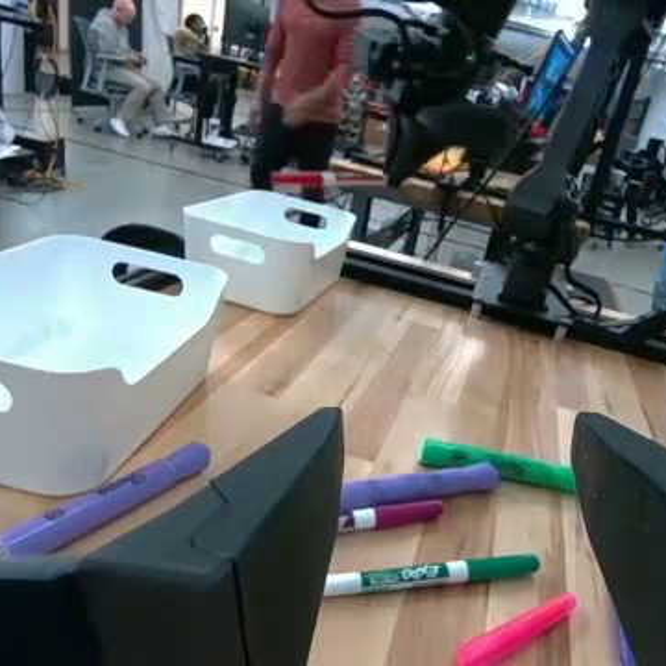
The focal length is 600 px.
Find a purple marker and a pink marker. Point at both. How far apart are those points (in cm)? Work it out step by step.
Purple marker: at (73, 518), depth ≈ 28.9 cm
Pink marker: at (513, 641), depth ≈ 29.0 cm
Difference in the image plane ≈ 22.2 cm
Depth difference = 29.0 - 28.9 = 0.1 cm
Distance = √(difference in the image plane² + depth difference²) = √(22.2² + 0.1²) = 22.2 cm
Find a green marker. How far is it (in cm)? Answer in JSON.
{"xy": [526, 470], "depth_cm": 42.5}
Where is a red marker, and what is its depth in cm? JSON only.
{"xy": [419, 511], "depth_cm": 36.0}
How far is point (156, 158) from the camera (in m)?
5.213
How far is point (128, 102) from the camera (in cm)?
459.8
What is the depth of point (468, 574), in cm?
32.6
